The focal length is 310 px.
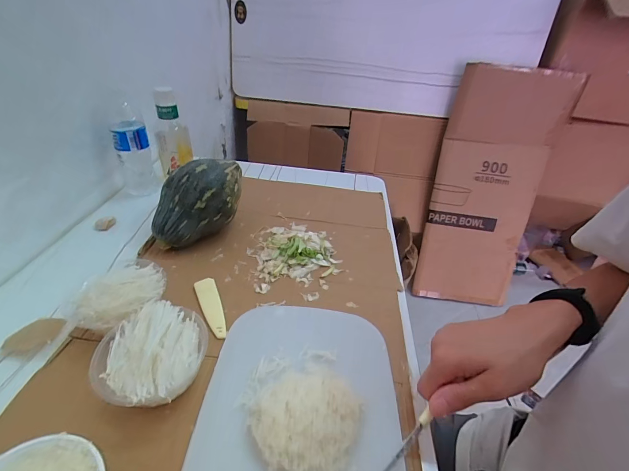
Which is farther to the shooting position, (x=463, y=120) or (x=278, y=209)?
(x=463, y=120)

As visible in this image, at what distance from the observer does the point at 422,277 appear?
137.5 centimetres

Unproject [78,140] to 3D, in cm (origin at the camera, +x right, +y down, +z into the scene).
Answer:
(-42.5, -17.1, 55.5)

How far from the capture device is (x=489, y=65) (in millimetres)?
1118

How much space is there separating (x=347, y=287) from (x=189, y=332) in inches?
9.52

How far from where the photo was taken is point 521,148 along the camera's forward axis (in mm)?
1177

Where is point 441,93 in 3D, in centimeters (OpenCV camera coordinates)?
(51.0, -56.8, 123.6)

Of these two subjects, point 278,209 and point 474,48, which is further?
point 474,48

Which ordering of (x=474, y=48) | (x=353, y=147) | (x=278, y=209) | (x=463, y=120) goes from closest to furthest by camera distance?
(x=278, y=209), (x=474, y=48), (x=463, y=120), (x=353, y=147)

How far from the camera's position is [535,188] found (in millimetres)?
1245

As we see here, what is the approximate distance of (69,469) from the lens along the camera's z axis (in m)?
0.249

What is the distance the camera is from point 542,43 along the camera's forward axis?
3.705 ft

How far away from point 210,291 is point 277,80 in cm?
107.2

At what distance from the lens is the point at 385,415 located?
0.340m

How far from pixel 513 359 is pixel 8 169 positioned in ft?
2.338

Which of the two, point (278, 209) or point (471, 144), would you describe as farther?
point (471, 144)

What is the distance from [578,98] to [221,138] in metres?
1.299

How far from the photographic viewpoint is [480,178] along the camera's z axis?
1.235 meters

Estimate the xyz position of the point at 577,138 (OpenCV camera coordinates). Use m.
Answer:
(0.997, -0.367, 1.171)

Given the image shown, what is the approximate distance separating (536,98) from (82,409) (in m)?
1.470

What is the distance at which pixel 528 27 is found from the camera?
41.93 inches

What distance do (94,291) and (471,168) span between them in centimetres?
128.2

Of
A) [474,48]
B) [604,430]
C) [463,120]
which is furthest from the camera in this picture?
[463,120]
